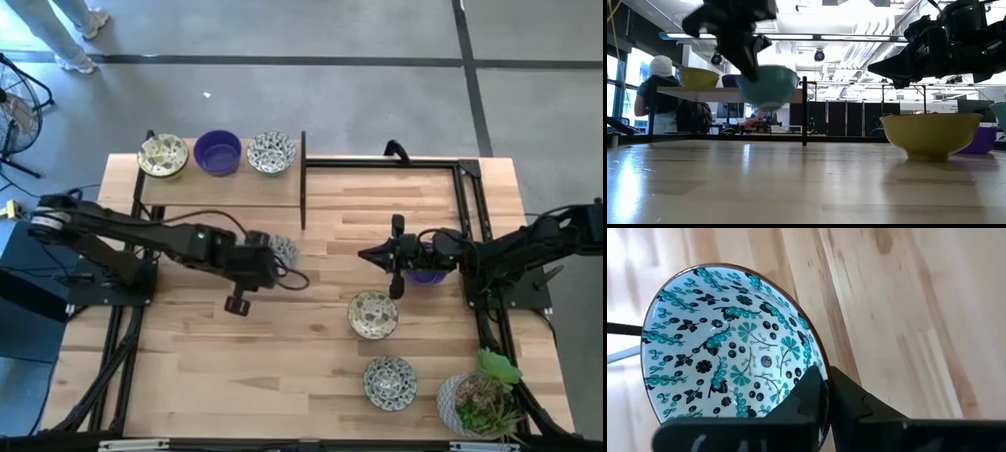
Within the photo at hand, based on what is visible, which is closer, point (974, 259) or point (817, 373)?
point (817, 373)

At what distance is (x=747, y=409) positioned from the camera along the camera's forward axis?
157 mm

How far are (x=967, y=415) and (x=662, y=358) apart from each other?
0.270m

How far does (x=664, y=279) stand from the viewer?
288 mm

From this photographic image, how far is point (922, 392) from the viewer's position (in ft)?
0.674

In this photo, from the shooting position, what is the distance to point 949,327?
205mm

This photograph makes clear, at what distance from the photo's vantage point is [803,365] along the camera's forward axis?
0.451 feet

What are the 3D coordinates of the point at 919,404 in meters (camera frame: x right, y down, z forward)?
(0.115, 0.066, 0.205)

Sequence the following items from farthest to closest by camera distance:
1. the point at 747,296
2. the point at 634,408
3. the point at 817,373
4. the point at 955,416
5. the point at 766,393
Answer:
the point at 634,408 → the point at 955,416 → the point at 766,393 → the point at 747,296 → the point at 817,373

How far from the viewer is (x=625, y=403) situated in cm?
28.6

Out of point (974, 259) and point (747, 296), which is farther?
point (974, 259)

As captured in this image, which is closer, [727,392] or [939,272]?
[727,392]

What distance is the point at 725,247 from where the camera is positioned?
0.271 meters

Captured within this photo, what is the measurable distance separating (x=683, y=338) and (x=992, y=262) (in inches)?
11.44

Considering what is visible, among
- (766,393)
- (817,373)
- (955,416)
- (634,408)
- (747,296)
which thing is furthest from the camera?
(634,408)

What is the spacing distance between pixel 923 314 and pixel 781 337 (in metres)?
0.157

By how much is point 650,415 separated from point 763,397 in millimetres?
224

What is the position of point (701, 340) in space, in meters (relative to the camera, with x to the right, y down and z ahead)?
(-0.079, 0.001, 0.153)

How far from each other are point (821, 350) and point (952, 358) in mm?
181

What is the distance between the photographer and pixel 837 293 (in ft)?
0.765

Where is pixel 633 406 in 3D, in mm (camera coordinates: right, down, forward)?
(-242, 93, 282)

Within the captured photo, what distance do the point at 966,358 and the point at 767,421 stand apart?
0.234m

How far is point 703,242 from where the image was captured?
0.916 ft
